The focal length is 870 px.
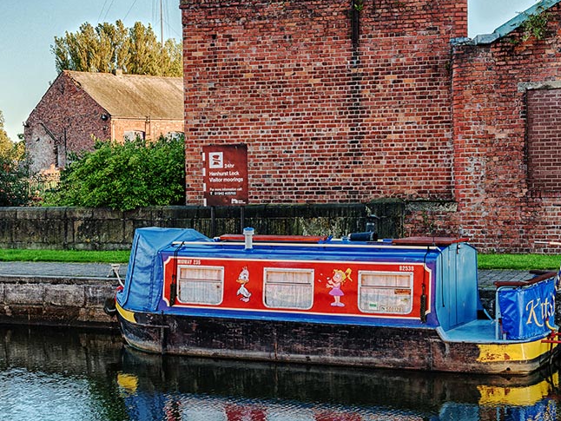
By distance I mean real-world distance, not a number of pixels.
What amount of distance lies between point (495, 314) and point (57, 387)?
575 cm

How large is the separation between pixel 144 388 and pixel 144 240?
266 cm

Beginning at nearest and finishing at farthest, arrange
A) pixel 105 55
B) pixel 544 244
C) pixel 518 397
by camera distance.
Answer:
pixel 518 397, pixel 544 244, pixel 105 55

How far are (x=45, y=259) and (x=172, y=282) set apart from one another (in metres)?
4.95

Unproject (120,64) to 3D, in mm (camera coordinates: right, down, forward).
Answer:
(-9811, -8933, 53292)

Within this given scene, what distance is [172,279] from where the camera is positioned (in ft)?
40.9

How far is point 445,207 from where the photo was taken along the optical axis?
1543 cm

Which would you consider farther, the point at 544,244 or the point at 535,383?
the point at 544,244

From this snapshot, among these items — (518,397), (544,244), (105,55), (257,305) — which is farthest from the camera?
(105,55)

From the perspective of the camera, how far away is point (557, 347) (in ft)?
36.7

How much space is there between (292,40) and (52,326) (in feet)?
22.2

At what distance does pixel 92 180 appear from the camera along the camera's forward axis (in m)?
17.6

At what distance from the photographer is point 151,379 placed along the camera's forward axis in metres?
11.4

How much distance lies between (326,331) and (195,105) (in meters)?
6.90

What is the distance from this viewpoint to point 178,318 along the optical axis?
12343 mm

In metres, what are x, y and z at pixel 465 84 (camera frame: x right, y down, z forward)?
(3.26, -2.21, 15.23)

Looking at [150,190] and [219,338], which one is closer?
[219,338]

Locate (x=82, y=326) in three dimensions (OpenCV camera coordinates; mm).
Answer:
(-3245, 1903, 14194)

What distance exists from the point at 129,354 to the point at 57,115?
30.5m

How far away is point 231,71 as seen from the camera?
16649 mm

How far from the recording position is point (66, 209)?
17.7m

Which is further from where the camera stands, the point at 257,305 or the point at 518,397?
the point at 257,305

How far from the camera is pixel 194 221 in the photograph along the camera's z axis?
1661 cm
